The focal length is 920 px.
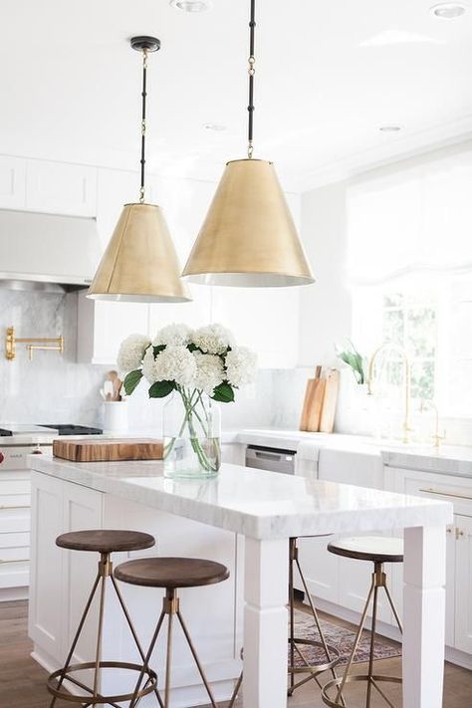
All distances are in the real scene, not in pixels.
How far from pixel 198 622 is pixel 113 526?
0.48 metres

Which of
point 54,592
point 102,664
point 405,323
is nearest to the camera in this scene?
point 102,664

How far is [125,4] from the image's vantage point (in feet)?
11.5

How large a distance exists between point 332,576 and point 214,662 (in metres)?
1.60

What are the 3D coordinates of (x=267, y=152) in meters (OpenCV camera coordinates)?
(0.19, -1.23, 5.68)

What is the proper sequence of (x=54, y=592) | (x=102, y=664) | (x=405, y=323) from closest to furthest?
(x=102, y=664)
(x=54, y=592)
(x=405, y=323)

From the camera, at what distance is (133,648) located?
3303 millimetres

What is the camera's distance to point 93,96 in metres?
4.58

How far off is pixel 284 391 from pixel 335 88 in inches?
108

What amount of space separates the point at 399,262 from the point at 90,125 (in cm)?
195

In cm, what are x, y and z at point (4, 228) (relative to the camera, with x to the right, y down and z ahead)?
(-138, -75, 550)

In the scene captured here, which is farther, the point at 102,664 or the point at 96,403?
the point at 96,403

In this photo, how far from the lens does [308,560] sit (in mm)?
5184

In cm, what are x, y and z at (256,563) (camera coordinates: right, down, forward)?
(5, 52, 231)

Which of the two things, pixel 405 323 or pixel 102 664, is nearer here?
pixel 102 664

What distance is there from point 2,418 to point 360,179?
2745 millimetres

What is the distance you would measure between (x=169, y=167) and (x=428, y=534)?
3912 mm

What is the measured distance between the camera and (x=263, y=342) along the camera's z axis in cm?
641

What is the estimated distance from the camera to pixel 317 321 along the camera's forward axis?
6332 mm

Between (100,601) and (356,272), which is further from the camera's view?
(356,272)

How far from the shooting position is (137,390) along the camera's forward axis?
6.31 meters

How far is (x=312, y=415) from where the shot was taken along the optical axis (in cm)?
604

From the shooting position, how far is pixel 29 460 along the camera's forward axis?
398 cm
